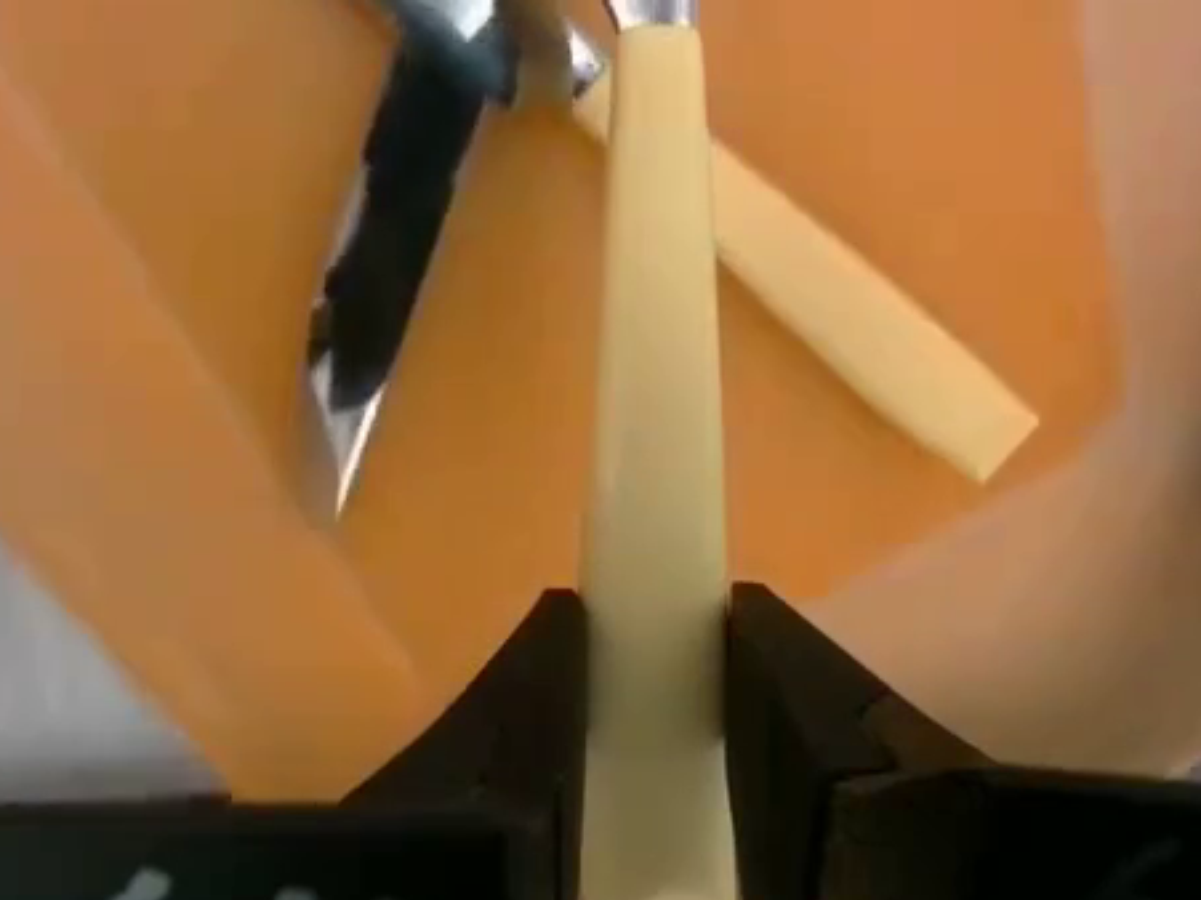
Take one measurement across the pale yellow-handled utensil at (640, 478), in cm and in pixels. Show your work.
True span ≈ 1.5 cm
Endpoints: (594, 479), (722, 478)
Span in the image = sqrt((722 - 594)^2 + (479 - 478)^2) = 128 px
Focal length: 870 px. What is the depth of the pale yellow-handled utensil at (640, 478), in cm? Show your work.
Distance from the camera = focal length * true span / span in the image = 870 * 1.5 / 128 = 10.2 cm
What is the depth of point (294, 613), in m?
0.17
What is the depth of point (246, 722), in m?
0.18
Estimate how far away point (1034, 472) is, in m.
0.20
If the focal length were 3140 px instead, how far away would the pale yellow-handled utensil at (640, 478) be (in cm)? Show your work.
Distance from the camera = focal length * true span / span in the image = 3140 * 1.5 / 128 = 36.8 cm
